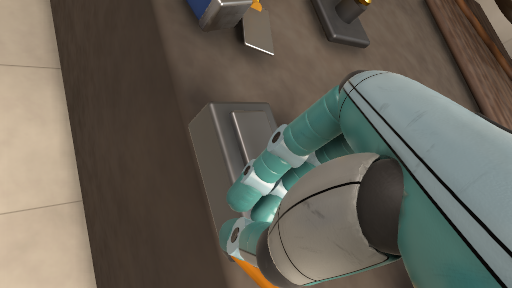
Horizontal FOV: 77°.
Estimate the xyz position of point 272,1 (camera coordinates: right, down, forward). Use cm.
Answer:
(3.1, -26.5, 59.6)

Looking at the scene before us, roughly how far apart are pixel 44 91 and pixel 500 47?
184.5 centimetres

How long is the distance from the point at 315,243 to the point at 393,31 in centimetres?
93.1

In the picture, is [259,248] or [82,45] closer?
[259,248]

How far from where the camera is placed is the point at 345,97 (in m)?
0.125

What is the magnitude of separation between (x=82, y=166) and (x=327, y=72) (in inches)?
27.85

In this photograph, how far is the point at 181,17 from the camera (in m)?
0.447

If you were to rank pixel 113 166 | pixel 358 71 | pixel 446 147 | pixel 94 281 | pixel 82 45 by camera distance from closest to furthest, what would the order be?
pixel 446 147, pixel 358 71, pixel 113 166, pixel 82 45, pixel 94 281

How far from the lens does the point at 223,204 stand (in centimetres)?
29.9

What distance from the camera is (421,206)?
0.233 ft

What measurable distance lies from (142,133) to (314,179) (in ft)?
1.492

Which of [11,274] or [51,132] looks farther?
[51,132]

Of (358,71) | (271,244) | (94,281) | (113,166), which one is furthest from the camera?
(94,281)

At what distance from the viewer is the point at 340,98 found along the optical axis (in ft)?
0.428

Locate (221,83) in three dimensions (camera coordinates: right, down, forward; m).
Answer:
(-0.047, -0.083, 0.440)

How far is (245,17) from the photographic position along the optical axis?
488mm

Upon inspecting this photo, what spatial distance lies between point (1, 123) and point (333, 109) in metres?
1.066

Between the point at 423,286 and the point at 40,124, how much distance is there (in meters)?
1.123

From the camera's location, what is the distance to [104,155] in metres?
0.698

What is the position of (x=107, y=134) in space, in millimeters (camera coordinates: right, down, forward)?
(-309, -20, 667)

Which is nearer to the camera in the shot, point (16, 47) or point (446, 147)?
point (446, 147)

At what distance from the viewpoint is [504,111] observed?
41.72 inches

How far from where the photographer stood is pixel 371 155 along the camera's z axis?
9.3cm
